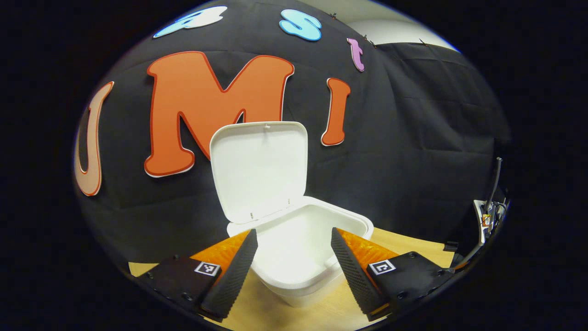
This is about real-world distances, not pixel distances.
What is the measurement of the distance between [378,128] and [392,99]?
19.9 cm

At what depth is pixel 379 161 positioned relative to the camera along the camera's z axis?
0.59 meters

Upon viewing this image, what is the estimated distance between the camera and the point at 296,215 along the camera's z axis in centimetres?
33.0

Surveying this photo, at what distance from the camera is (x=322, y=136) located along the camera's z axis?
1.588 ft

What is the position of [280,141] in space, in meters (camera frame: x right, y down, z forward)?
(-0.028, -0.063, 0.280)

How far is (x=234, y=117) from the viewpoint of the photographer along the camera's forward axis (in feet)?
0.96

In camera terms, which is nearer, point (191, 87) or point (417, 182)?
point (191, 87)

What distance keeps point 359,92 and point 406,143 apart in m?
0.35

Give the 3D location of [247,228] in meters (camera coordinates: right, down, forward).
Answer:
(-0.089, 0.124, 0.246)

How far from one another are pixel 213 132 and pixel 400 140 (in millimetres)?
666

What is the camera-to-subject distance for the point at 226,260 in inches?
3.08

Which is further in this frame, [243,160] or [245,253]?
[243,160]

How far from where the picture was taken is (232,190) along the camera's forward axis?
237mm

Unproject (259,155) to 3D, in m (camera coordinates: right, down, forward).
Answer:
(-0.063, -0.030, 0.258)

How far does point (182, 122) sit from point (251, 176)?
20.1cm

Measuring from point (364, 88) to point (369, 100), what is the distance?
0.242 feet

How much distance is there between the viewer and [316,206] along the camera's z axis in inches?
12.50

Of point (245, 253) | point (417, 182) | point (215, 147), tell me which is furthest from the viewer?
point (417, 182)

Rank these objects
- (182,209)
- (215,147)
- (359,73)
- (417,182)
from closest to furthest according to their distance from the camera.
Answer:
(215,147) → (182,209) → (359,73) → (417,182)

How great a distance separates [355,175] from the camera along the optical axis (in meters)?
0.64

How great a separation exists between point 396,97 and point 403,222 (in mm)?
744

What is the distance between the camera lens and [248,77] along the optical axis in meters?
0.27

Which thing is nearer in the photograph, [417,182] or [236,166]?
[236,166]
